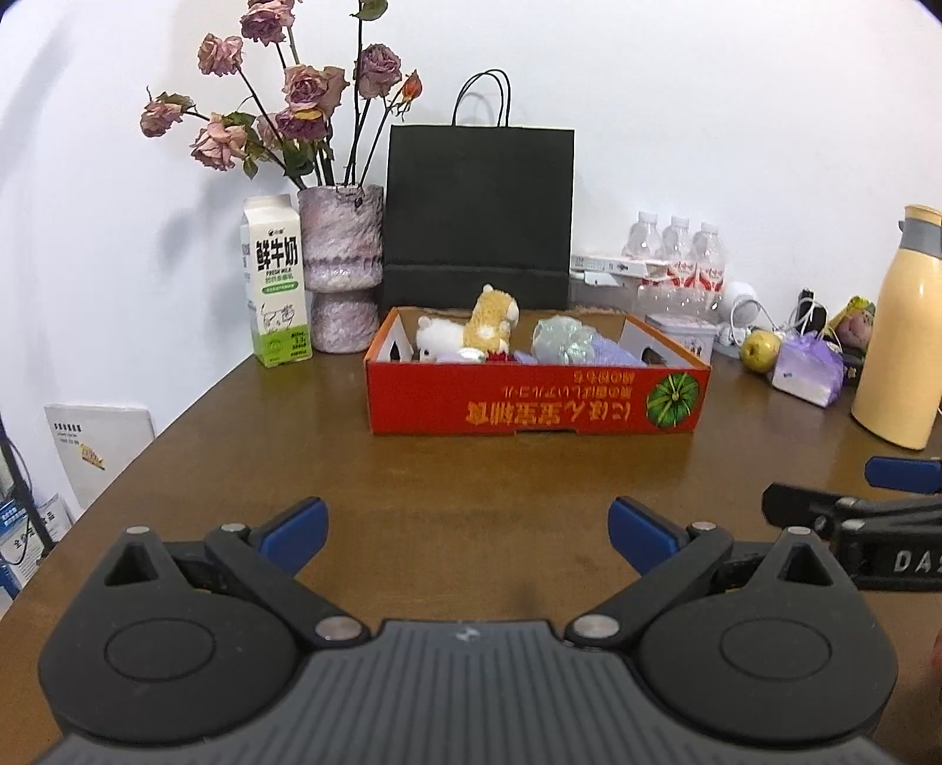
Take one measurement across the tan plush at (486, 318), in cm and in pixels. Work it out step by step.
Actual size ≈ 5.2 cm
Edges: (472, 313), (513, 327)
Apparent size = sqrt((513 - 472)^2 + (327 - 313)^2) = 43 px
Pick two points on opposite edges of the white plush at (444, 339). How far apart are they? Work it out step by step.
Actual size ≈ 6.1 cm
Edges: (415, 339), (463, 339)
Apparent size = 463 - 415 = 48 px
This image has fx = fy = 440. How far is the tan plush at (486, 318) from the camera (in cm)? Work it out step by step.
Depth = focal length * actual size / apparent size = 440 * 5.2 / 43 = 53.2 cm
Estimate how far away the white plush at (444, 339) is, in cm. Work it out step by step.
Depth = focal length * actual size / apparent size = 440 * 6.1 / 48 = 55.9 cm
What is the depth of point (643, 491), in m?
0.315
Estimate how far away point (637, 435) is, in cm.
40.0
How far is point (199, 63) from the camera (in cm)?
36.5
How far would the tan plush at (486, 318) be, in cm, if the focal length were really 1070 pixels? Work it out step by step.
Depth = focal length * actual size / apparent size = 1070 * 5.2 / 43 = 129.4 cm
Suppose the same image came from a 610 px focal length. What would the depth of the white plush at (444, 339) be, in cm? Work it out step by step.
Depth = focal length * actual size / apparent size = 610 * 6.1 / 48 = 77.5 cm
